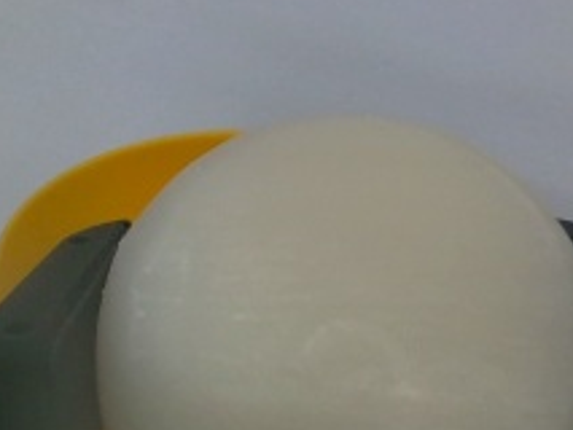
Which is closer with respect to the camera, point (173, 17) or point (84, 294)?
point (84, 294)

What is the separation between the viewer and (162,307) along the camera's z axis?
69 mm

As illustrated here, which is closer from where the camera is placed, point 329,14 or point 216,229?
point 216,229

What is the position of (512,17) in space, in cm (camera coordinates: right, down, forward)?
(7.9, -6.9, 20.4)

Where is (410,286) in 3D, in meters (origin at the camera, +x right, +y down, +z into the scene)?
(0.014, 0.008, 0.068)

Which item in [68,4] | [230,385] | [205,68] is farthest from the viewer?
[68,4]

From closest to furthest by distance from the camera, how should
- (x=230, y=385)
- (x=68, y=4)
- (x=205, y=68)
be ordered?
1. (x=230, y=385)
2. (x=205, y=68)
3. (x=68, y=4)

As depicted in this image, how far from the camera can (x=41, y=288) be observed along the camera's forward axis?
0.076 metres

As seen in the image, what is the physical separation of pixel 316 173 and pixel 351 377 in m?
0.026

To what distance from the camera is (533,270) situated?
0.073m

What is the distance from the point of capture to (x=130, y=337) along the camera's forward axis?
7.0 cm

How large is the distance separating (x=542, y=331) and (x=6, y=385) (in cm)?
6.2

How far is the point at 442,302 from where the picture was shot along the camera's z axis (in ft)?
0.221

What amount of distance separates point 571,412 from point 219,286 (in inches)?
1.73

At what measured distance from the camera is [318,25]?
0.210 m

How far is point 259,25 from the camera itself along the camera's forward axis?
0.212 meters

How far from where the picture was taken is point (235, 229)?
7.1 cm

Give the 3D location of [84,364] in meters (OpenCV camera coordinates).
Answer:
(-0.026, 0.019, 0.074)

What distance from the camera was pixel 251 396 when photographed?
0.063 m

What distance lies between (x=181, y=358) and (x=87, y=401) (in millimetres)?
19

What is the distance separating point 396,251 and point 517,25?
164mm

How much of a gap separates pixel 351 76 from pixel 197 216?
5.34 inches

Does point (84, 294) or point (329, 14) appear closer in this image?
point (84, 294)
